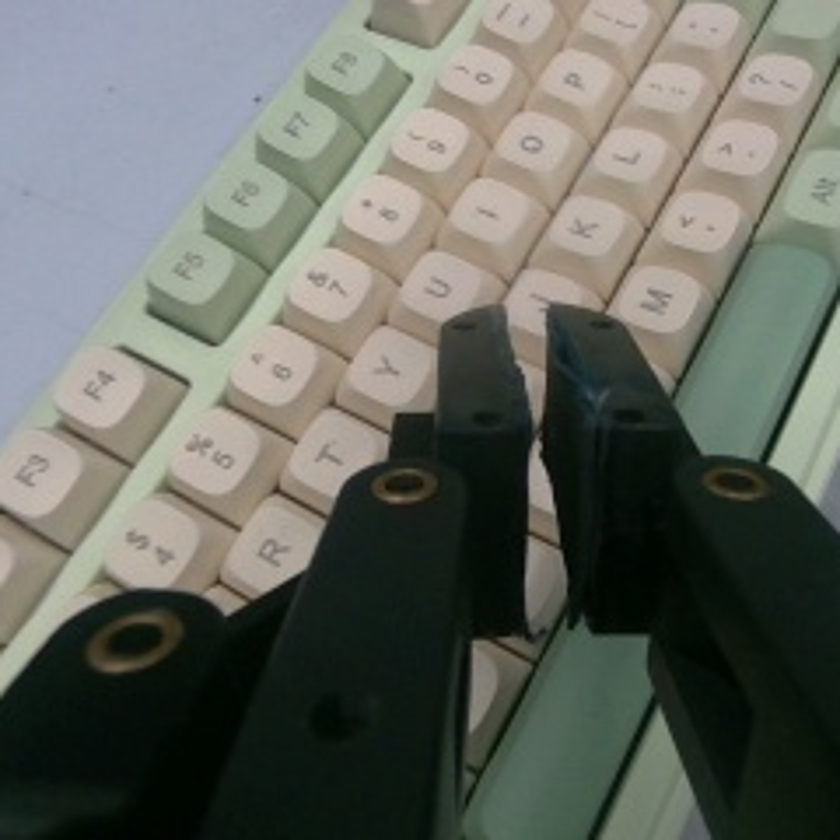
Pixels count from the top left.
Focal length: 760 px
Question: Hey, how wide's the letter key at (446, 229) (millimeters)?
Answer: 17 millimeters

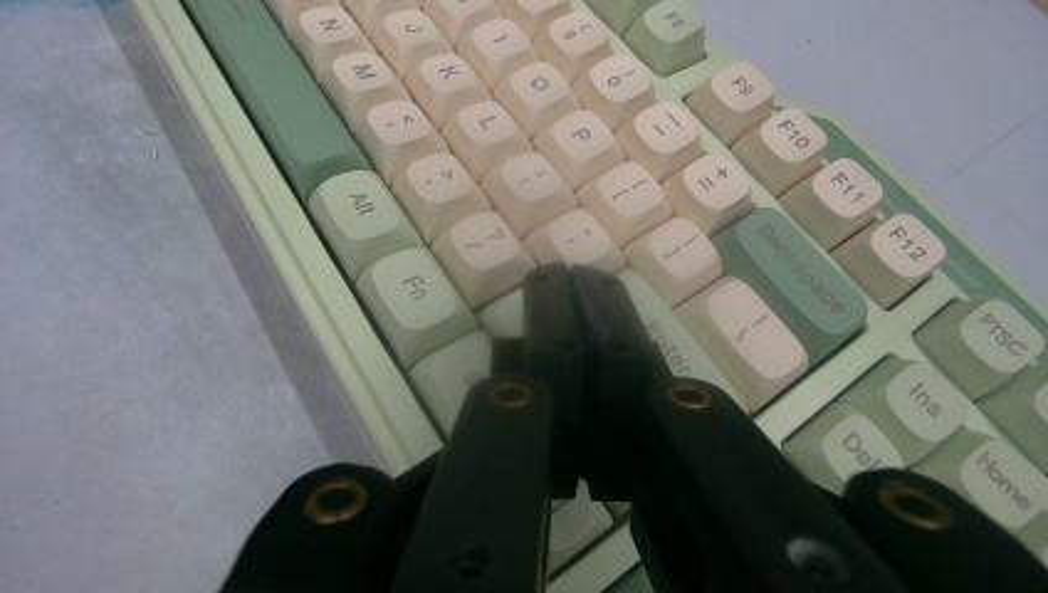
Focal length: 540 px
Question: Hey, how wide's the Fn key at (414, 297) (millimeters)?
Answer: 16 millimeters

